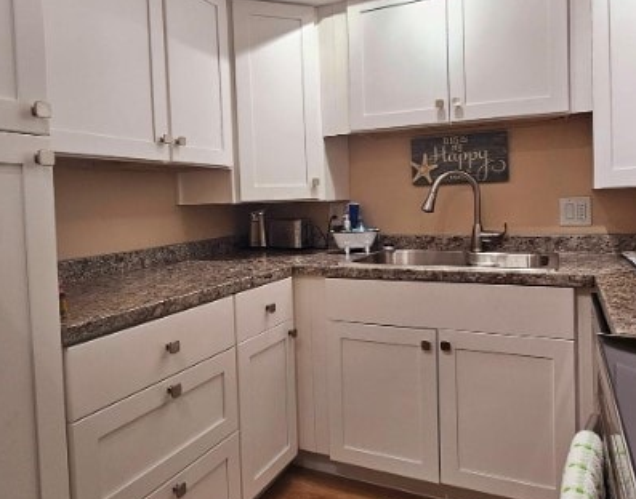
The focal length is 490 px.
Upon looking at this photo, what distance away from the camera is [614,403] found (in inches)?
26.6

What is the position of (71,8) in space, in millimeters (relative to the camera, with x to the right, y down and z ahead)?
(-714, -699, 1371)

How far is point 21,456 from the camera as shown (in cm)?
101

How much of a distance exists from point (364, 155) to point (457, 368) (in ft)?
3.93

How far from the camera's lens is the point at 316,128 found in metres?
2.31

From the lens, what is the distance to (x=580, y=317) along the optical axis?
157 cm

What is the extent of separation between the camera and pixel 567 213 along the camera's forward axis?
83.9 inches

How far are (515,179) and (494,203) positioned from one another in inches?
5.6

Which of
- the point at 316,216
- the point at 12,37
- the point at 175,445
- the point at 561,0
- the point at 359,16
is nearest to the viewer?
the point at 12,37

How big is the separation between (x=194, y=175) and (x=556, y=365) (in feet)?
5.27

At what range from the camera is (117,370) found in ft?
4.06

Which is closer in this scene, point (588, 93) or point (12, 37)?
point (12, 37)

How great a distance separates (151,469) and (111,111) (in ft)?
3.47

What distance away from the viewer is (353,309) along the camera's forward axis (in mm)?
1900

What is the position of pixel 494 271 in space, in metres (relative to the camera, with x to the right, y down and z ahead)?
(0.60, 0.07, 1.69)

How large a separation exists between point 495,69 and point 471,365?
117 centimetres

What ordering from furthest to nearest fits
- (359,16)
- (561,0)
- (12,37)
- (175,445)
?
1. (359,16)
2. (561,0)
3. (175,445)
4. (12,37)

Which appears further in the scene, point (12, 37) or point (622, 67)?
point (622, 67)

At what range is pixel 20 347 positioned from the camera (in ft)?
3.21

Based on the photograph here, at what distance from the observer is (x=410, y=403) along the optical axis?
186cm

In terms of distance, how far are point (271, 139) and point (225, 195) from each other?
0.33m

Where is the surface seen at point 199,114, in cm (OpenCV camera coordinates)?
(-47, -54, 191)
